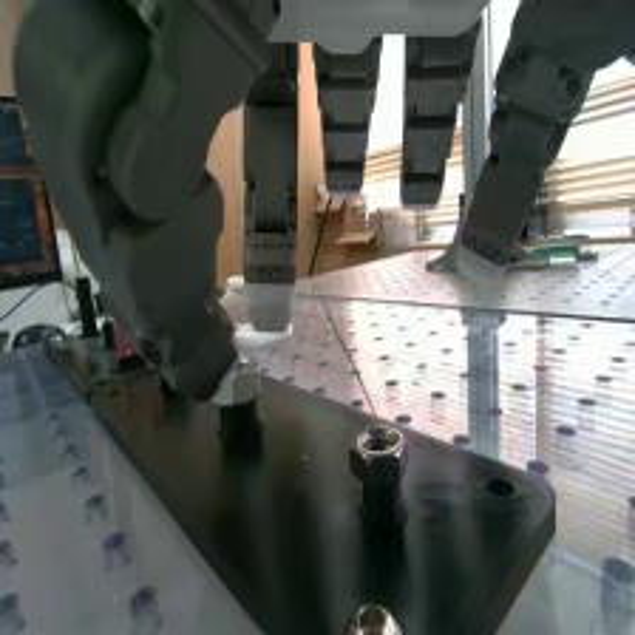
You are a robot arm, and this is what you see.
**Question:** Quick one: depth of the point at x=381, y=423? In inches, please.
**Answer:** 5.3

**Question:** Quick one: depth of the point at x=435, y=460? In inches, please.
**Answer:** 4.4

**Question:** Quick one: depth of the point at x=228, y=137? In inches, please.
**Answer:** 111.5

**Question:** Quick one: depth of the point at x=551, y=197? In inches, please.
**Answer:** 90.4

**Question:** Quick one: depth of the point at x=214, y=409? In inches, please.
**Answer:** 6.4

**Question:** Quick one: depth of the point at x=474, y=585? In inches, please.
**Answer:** 2.9

